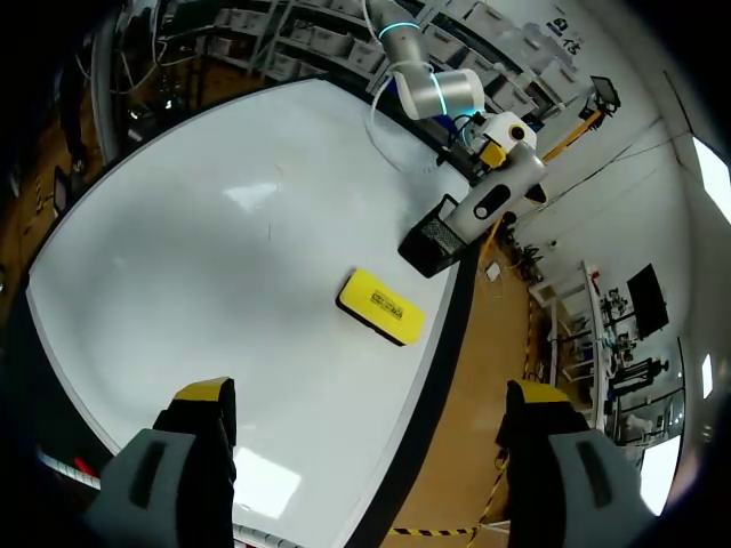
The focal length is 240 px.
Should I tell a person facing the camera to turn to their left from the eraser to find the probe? yes
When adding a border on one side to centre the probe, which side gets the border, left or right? right
